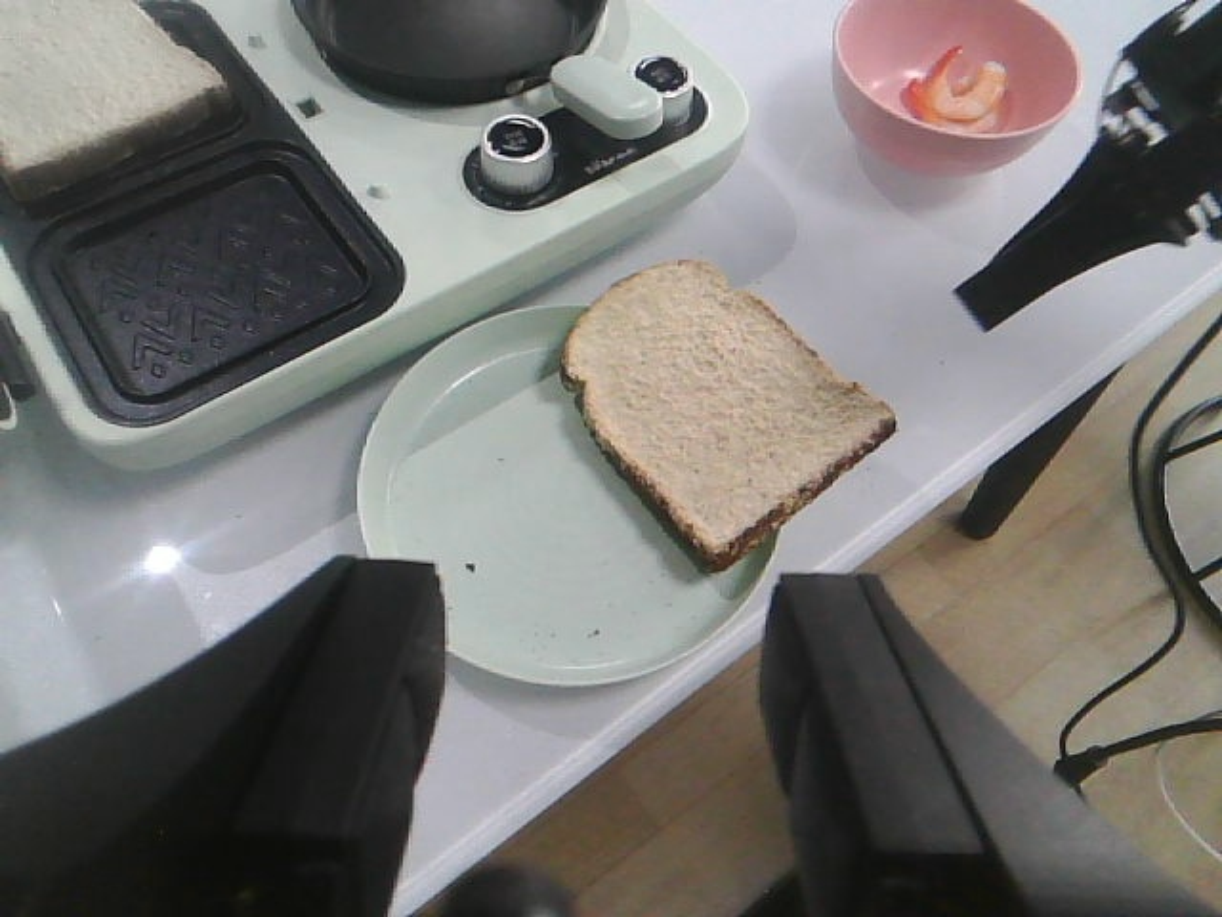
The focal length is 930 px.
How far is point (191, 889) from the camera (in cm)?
6.8
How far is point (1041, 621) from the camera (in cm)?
124.8
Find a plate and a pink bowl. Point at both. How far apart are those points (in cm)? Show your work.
Plate: pixel (485, 482), depth: about 42.2 cm
Pink bowl: pixel (888, 42), depth: about 55.7 cm
Offset in the image plane: about 33.3 cm
Depth offset = 55.7 - 42.2 = 13.5 cm
Distance = sqrt(offset in the image plane^2 + depth offset^2) = sqrt(33.3^2 + 13.5^2) = 35.9 cm
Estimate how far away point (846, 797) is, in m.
0.079
